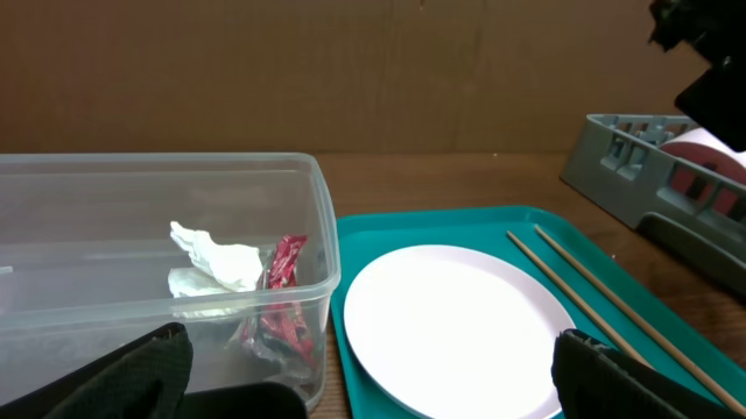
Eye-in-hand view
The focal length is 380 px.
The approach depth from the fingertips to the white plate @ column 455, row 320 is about 17.4 centimeters.
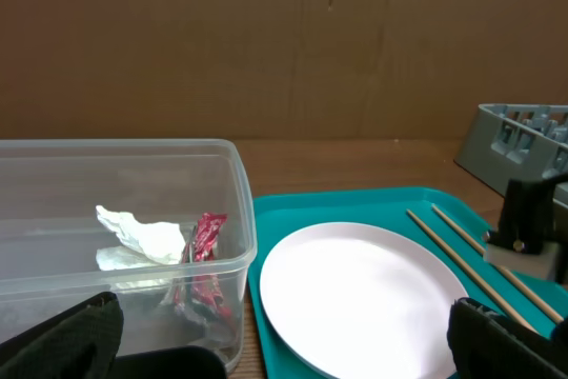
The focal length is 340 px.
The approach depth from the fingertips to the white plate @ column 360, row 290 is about 17.4 centimeters.
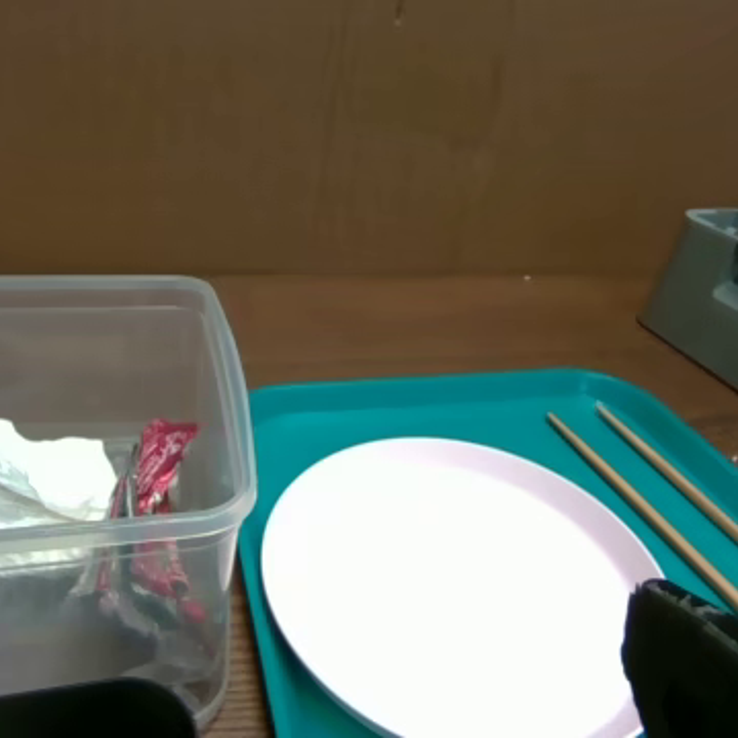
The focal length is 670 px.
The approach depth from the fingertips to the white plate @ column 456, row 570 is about 17.3 centimeters.
